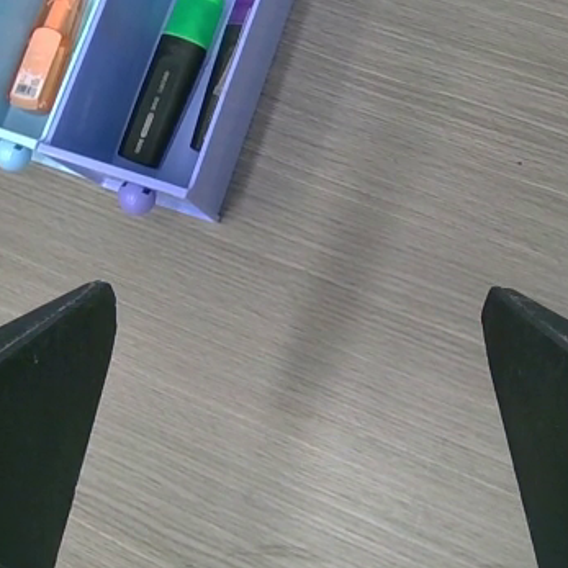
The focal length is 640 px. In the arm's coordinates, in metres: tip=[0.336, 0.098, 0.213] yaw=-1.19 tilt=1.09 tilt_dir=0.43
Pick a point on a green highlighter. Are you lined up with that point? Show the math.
Green highlighter: at (174, 71)
Where the gripper would land, going straight down: (340, 337)
Error right in the image ≈ -0.089 m
Error up in the image ≈ 0.143 m
Image right, in the arm's axes = (cos(yaw), sin(yaw)) = (cos(-1.19), sin(-1.19)) = (0.372, -0.928)
Image up, in the arm's axes = (-sin(yaw), cos(yaw)) = (0.928, 0.372)
Move = error right × image right + error up × image up = -0.089 × (0.372, -0.928) + 0.143 × (0.928, 0.372) = (0.100, 0.136) m
Goal = tip + move = (0.336, 0.098) + (0.100, 0.136) = (0.436, 0.234) m
Distance to move = √(0.100² + 0.136²) = 0.169 m
Lined up (within 0.02 m)? 0.169 ≥ 0.02, so no
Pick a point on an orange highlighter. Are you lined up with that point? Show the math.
Orange highlighter: at (43, 43)
Where the gripper would land, going straight down: (340, 337)
Error right in the image ≈ -0.167 m
Error up in the image ≈ 0.164 m
Image right, in the arm's axes = (cos(yaw), sin(yaw)) = (cos(-1.19), sin(-1.19)) = (0.372, -0.928)
Image up, in the arm's axes = (-sin(yaw), cos(yaw)) = (0.928, 0.372)
Move = error right × image right + error up × image up = -0.167 × (0.372, -0.928) + 0.164 × (0.928, 0.372) = (0.090, 0.216) m
Goal = tip + move = (0.336, 0.098) + (0.090, 0.216) = (0.426, 0.314) m
Distance to move = √(0.090² + 0.216²) = 0.234 m
Lined up (within 0.02 m)? 0.234 ≥ 0.02, so no
